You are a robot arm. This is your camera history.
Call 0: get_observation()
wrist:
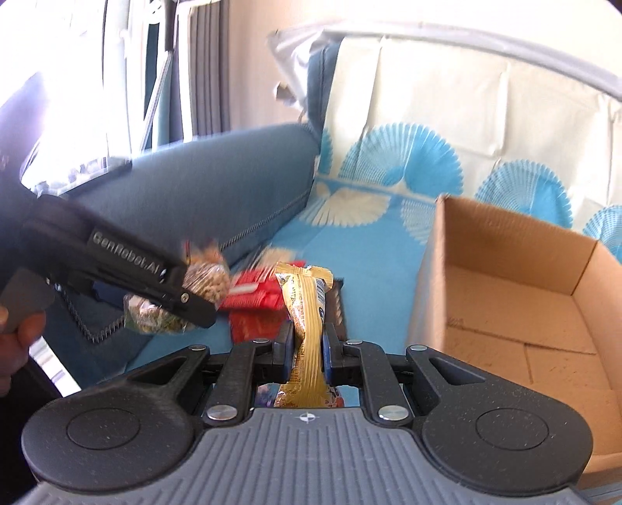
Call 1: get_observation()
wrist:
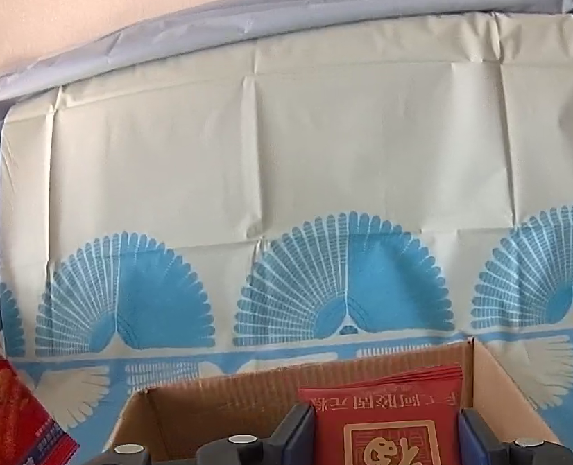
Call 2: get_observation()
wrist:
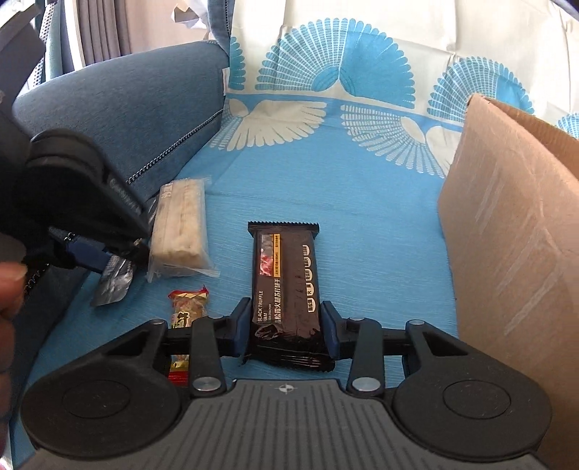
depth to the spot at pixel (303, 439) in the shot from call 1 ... 111 mm
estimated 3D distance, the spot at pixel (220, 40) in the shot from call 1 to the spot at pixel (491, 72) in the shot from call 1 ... 359 mm
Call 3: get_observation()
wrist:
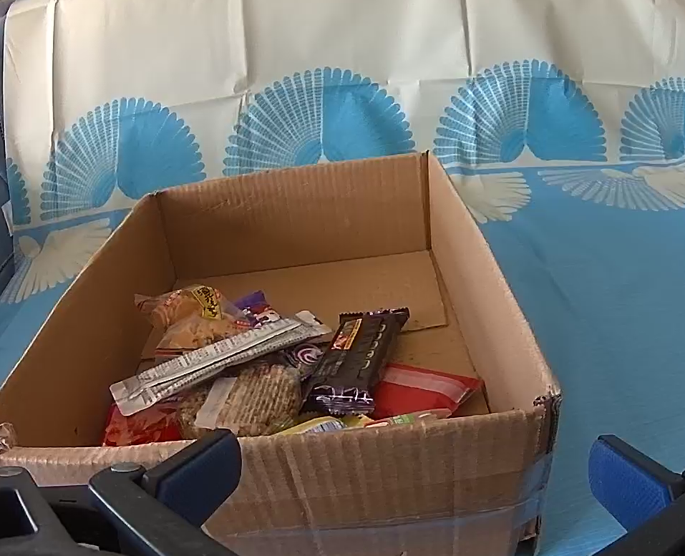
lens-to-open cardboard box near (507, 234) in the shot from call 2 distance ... 115 mm
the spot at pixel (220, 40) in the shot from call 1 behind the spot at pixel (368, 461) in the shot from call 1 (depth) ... 555 mm
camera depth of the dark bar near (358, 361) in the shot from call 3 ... 351 mm
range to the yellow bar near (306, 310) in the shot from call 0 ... 136 mm
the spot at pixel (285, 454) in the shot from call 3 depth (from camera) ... 197 mm
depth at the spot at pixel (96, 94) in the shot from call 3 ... 707 mm
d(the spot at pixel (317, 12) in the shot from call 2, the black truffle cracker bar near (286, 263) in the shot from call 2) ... 456 mm
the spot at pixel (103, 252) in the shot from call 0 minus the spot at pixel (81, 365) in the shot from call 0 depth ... -100 mm
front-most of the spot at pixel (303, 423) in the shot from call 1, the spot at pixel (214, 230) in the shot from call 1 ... the spot at pixel (303, 423) in the shot from call 1
